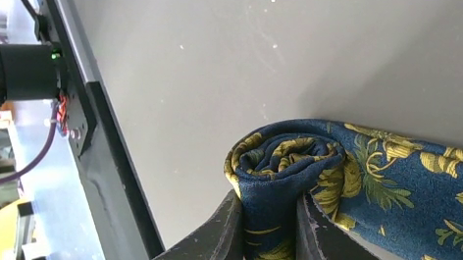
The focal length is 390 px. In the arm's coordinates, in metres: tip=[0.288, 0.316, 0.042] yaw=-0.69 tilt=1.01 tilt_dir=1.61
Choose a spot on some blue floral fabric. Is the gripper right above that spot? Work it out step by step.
Blue floral fabric: pixel (462, 213)
Going straight down, the gripper lands at: (323, 182)
Error right in the image ≈ 0.065 m
Error up in the image ≈ 0.007 m, ignoring height (the point only appears below the landing spot because of the viewpoint)
Image right, in the arm's axes = (cos(yaw), sin(yaw)) = (cos(-0.69), sin(-0.69)) = (0.771, -0.637)
Image up, in the arm's axes = (-sin(yaw), cos(yaw)) = (0.637, 0.771)
Move = error right × image right + error up × image up = 0.065 × (0.771, -0.637) + 0.007 × (0.637, 0.771) = (0.055, -0.036) m
Target = tip + move = (0.288, 0.316) + (0.055, -0.036) = (0.343, 0.280) m
Length of the move = √(0.055² + (-0.036)²) = 0.066 m
Lined up (within 0.02 m)? 0.066 ≥ 0.02, so no
